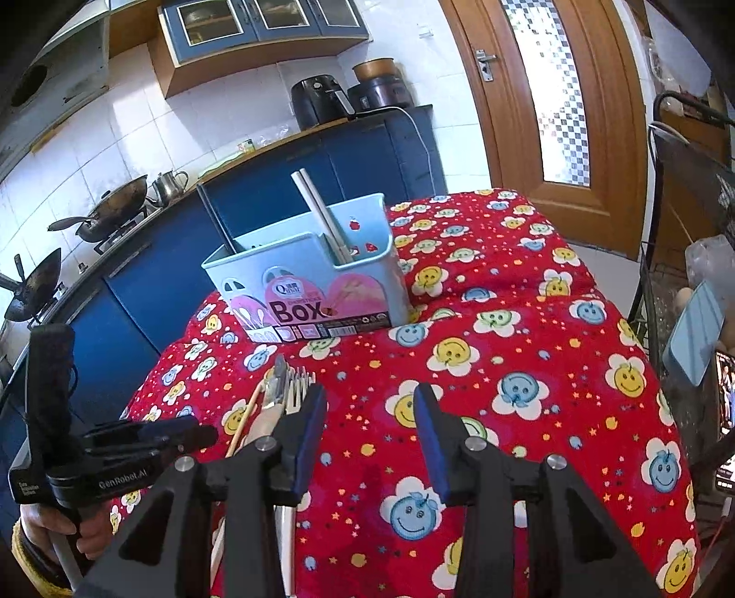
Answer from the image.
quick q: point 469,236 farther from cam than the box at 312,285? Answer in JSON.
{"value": true}
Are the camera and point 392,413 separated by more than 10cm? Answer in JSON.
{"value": true}
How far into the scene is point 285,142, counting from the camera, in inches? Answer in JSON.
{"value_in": 29}
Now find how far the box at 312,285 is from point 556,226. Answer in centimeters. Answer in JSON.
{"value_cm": 148}
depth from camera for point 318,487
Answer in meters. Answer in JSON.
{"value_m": 0.16}
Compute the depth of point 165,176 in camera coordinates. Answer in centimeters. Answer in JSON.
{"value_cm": 81}
